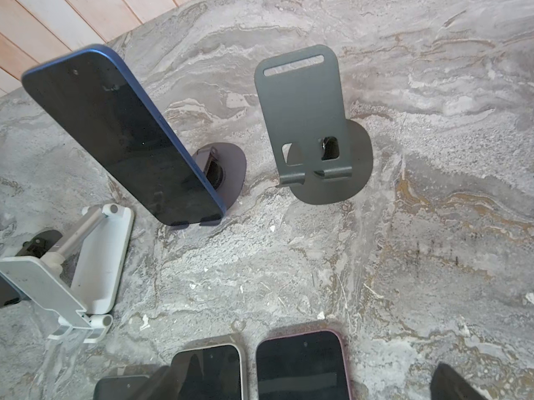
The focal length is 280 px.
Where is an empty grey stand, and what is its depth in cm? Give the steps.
Location: (302, 116)
Edge pixels: (297, 50), (334, 202)
Span in pixels = √((334 - 297)² + (202 - 50)²) = 156 px
Real span ≈ 11.8 cm
Distance = focal length × real span / span in pixels = 280 × 11.8 / 156 = 21.2 cm
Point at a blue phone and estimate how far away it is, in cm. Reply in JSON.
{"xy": [123, 138], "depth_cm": 20.0}
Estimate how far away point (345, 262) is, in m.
0.233
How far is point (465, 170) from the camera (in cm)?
22.4
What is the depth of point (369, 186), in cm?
24.6
